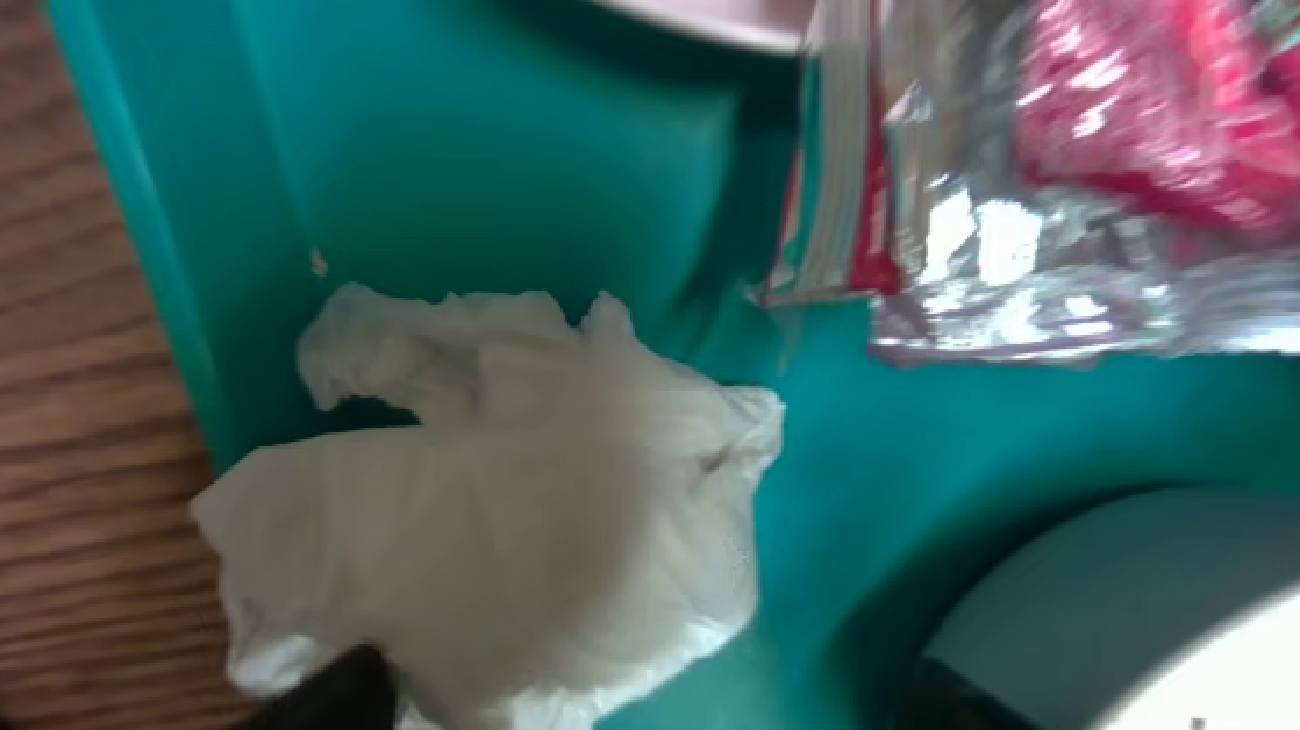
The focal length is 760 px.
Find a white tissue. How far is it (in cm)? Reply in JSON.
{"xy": [512, 538], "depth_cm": 8.8}
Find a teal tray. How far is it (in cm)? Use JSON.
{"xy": [470, 142], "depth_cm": 10.8}
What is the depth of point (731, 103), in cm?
10.9
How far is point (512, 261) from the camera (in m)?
0.112
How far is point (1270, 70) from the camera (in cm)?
7.2
